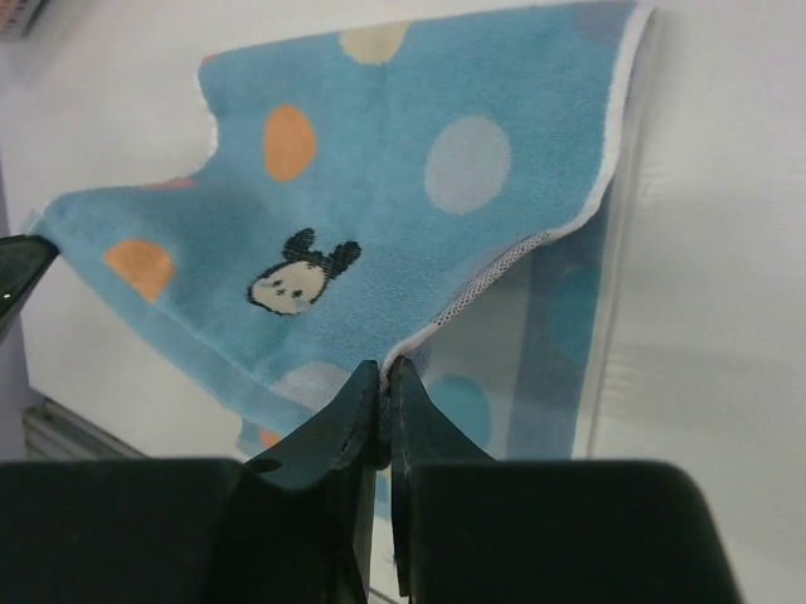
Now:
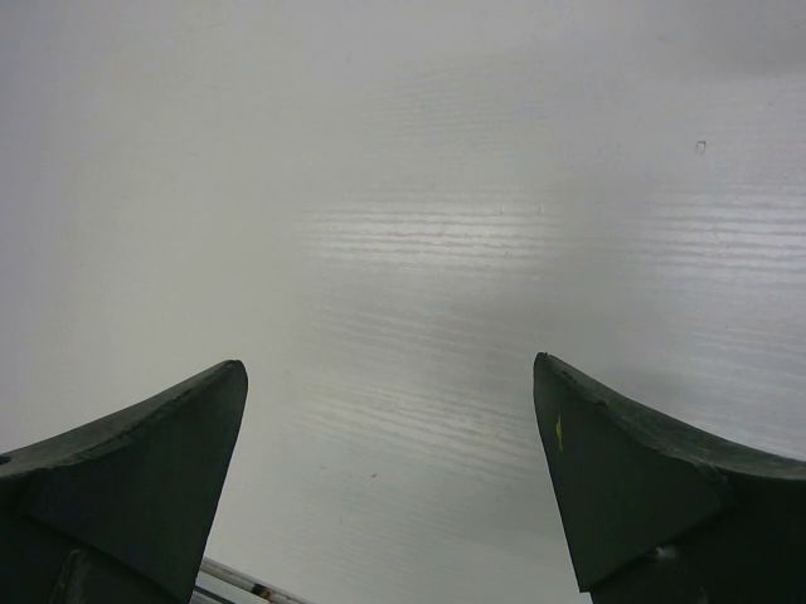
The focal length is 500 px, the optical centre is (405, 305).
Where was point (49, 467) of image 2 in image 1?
on the gripper
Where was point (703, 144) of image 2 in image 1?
out of view
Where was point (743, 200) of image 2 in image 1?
out of view
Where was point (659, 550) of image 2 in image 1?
on the gripper
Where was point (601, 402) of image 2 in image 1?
on the gripper
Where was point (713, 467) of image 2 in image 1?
on the gripper
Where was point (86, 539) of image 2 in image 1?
on the gripper
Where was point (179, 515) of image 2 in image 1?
on the gripper
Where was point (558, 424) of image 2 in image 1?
on the gripper
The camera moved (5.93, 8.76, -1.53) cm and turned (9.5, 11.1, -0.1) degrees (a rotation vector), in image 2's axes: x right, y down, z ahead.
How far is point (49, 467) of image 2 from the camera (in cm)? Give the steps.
Same point in image 1: it moves with the camera, so can't triangulate
Depth ≈ 7.1 cm
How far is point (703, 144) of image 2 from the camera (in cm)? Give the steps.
Same point in image 1: out of view, so can't triangulate
Depth ≈ 18.8 cm
